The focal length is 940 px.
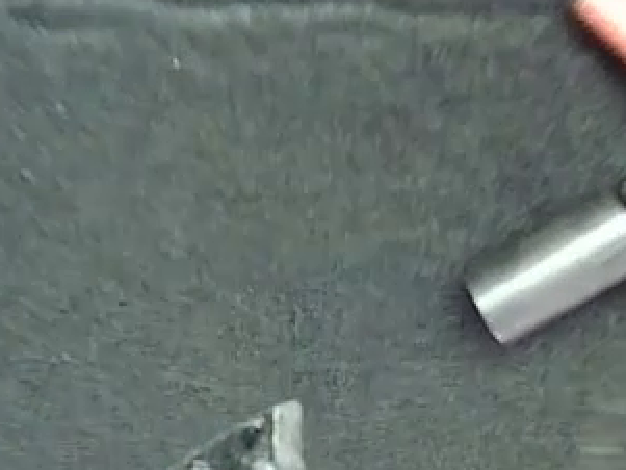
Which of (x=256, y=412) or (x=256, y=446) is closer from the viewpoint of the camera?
(x=256, y=446)

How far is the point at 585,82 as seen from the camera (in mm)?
173

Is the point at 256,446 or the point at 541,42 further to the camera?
the point at 541,42

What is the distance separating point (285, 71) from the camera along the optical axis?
176 millimetres

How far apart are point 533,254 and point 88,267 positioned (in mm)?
88

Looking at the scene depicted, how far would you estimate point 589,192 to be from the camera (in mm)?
180

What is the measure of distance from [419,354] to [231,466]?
8.5 cm

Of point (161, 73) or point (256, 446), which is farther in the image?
point (161, 73)

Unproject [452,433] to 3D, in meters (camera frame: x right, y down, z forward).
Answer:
(0.030, 0.043, 0.200)

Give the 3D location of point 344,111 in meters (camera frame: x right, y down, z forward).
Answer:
(0.006, -0.023, 0.177)

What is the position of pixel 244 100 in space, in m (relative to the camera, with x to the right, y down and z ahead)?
(-0.013, -0.025, 0.179)

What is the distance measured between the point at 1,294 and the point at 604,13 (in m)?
0.128

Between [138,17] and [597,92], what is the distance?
8.4 cm

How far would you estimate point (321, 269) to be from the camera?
0.186 m

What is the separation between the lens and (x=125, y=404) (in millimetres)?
199

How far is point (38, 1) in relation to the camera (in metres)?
0.176

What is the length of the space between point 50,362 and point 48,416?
1.3cm

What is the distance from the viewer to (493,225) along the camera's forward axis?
18.3cm

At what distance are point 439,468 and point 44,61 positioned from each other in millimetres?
115

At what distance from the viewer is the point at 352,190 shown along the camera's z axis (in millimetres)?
181

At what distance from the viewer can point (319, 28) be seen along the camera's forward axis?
0.567 ft
